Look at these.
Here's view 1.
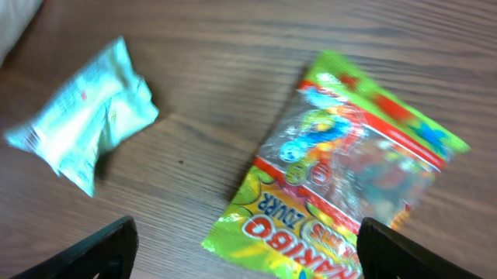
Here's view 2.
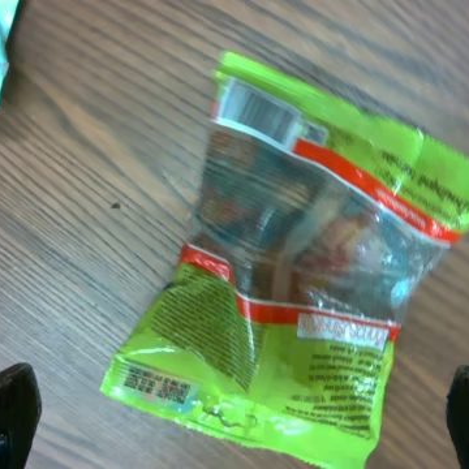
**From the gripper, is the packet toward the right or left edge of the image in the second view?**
Right

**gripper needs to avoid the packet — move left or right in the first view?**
Right

